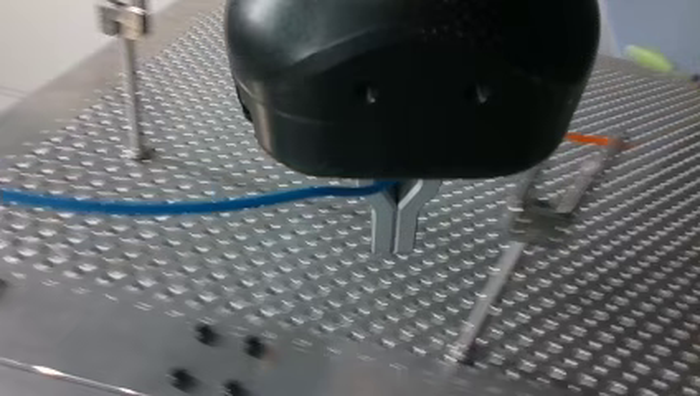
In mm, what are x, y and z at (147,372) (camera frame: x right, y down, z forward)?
(-113, 89, 276)

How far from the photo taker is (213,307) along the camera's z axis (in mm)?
315

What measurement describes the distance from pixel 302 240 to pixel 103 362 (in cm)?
15.3

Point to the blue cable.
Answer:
(165, 207)

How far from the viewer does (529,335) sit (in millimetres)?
340

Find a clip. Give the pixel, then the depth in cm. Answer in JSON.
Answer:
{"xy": [529, 221], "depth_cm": 24.3}

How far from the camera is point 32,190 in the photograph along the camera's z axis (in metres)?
0.368

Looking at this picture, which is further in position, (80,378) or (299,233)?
(299,233)

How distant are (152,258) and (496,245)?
10.22 inches

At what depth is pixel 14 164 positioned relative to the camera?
387mm

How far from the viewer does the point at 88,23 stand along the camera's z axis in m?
1.469

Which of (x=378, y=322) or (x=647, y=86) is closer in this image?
(x=378, y=322)

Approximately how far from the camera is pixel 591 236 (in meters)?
0.440

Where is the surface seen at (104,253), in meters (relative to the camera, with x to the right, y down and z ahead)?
(-0.166, 0.029, 0.335)

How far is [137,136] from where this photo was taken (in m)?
0.409

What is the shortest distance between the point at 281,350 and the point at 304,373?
0.020 metres

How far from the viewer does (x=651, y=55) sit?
0.871 meters

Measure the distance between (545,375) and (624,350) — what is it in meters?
0.070

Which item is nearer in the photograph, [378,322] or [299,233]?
[378,322]
